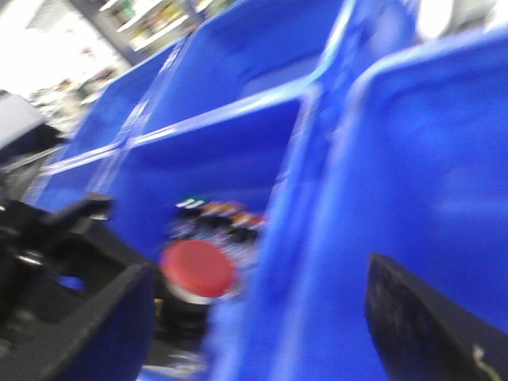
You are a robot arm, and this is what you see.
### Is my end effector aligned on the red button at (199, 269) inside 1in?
no

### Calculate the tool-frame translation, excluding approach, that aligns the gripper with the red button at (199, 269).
left by 1.1in, down by 1.2in

